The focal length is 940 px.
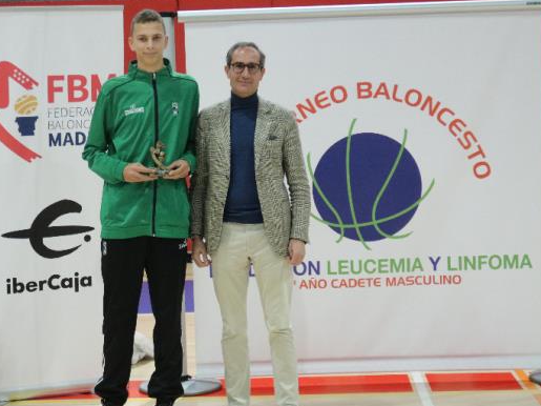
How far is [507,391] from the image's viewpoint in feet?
14.6

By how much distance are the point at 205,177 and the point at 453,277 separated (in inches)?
55.4

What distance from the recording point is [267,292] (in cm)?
376

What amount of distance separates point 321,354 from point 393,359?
341 mm

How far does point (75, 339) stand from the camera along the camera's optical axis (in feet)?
14.7

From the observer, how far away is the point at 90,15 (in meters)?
4.39

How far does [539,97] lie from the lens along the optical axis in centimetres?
445

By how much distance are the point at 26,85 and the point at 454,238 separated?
2.14 m

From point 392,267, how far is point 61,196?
161cm

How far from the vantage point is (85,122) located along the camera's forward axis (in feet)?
14.5

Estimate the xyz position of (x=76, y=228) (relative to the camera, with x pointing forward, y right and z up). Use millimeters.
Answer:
(4439, -927, -123)

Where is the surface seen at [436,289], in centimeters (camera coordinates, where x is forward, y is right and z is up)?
(450, 78, -41)

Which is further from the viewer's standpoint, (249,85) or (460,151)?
(460,151)

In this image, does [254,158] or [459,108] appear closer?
[254,158]

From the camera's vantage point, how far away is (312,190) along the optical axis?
14.6 feet

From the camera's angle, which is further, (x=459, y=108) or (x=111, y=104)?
(x=459, y=108)

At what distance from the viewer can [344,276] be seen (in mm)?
4486

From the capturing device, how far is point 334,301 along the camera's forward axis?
4.49 metres

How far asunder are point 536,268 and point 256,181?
1579 mm

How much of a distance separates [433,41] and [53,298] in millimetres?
2168

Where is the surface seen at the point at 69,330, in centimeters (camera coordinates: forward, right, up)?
(446, -96, -61)
